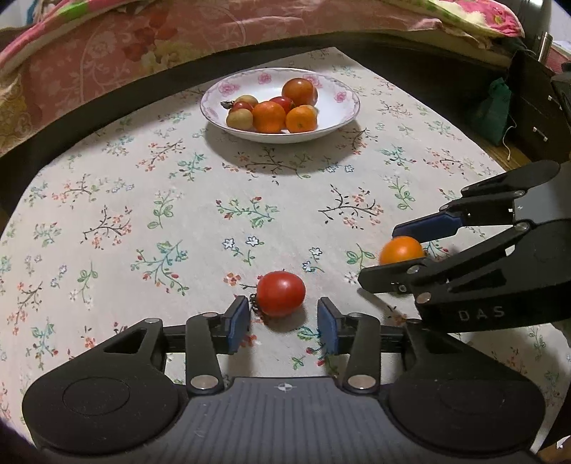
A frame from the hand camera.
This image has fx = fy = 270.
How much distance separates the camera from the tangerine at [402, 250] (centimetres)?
16.2 centimetres
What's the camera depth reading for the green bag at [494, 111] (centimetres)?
77.0 centimetres
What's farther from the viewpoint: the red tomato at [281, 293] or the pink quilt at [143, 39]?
the pink quilt
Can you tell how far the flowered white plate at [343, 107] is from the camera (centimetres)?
28.5 centimetres
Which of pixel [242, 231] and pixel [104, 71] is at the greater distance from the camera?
pixel [104, 71]
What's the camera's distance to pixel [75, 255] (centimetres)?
18.3 centimetres
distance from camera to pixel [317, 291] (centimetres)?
17.8 centimetres
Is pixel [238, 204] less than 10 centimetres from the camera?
no
